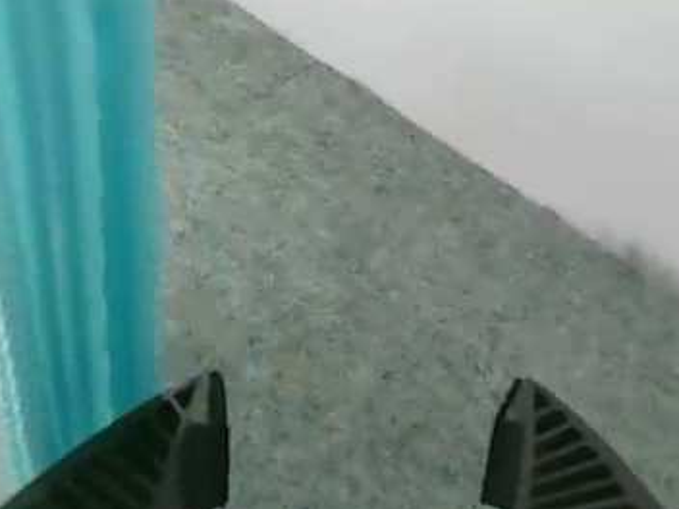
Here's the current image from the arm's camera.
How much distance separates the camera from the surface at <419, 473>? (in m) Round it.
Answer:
Roughly 0.29m.
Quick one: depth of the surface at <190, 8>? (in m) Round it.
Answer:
Roughly 0.42m.
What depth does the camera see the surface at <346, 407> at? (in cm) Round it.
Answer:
Roughly 30cm.
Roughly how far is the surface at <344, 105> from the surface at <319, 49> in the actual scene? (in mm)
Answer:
Roughly 33mm.
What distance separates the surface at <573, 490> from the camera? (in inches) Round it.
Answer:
Roughly 4in.
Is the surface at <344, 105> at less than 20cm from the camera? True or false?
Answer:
False.
